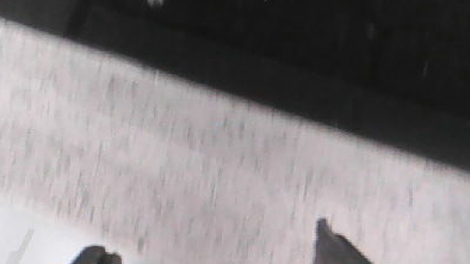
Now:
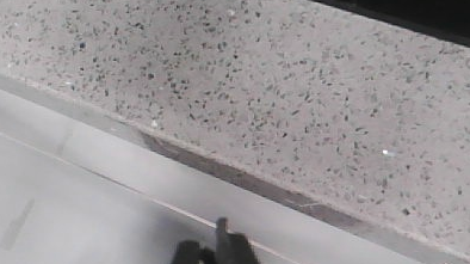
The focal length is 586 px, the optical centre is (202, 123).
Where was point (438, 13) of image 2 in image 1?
[420, 138]
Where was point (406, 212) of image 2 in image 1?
out of view
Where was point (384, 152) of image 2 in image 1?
out of view
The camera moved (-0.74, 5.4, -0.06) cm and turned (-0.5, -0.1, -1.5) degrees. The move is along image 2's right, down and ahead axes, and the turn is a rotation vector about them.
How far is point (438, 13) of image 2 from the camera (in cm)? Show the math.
Same point in image 1: (420, 138)
Lens distortion: small
Without the rotation = (420, 138) rotated by (0.5, 0.1, 1.5) degrees = (421, 139)
Disparity in y = 139 - 13 = 126 px
Pixels from centre = 139 - 123 = 16 px
Depth = (focal length × move down - pixels from centre × move ahead) / disparity = (586 × 5.4 - 16 × (-0.06)) / 126 = (3164.4 - (-0.96)) / 126 = 3165.36 / 126 = 25.1 cm
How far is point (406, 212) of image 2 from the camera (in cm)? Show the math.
Same point in image 1: out of view, so can't triangulate
Estimated depth ≈ 23.4 cm
